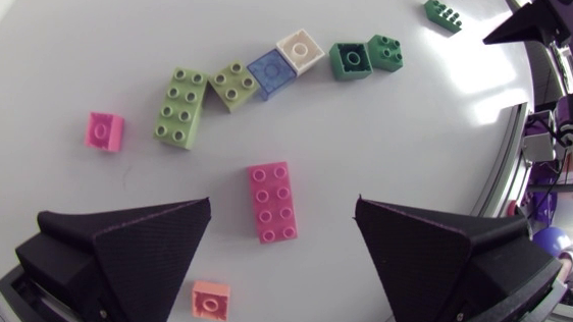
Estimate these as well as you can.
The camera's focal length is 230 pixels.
Question: How far is point (x=110, y=55) from me, looking through this camera? (in cm)
Answer: ~17 cm

Question: Please report the distance between the lens and point (x=85, y=116). (in cm)
Answer: ~17 cm

Question: Could you estimate how far point (x=250, y=283) is from the camera? (in cm)
Answer: ~19 cm

Question: i need the depth for point (x=309, y=112)
(in cm)
Answer: ~20 cm

Question: For this image, determine the depth of point (x=368, y=185). (in cm)
Answer: ~21 cm

